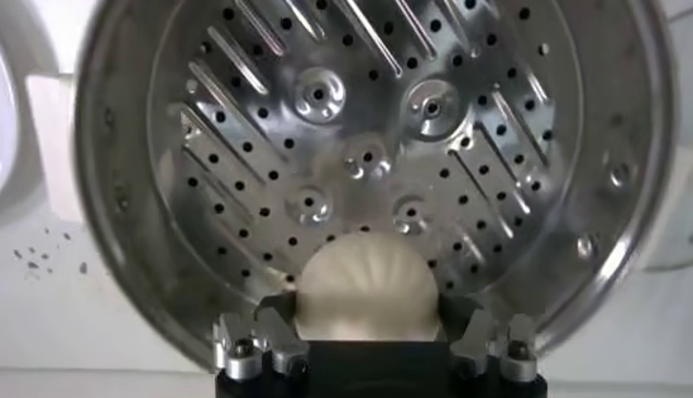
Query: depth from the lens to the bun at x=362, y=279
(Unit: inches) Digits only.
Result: 8.6
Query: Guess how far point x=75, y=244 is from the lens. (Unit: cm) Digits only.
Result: 45.4
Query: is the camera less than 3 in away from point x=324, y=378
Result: no
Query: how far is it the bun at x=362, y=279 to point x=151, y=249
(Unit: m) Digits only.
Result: 0.130
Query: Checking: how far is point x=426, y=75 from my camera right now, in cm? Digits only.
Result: 25.2
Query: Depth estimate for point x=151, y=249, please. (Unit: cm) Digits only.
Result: 24.9
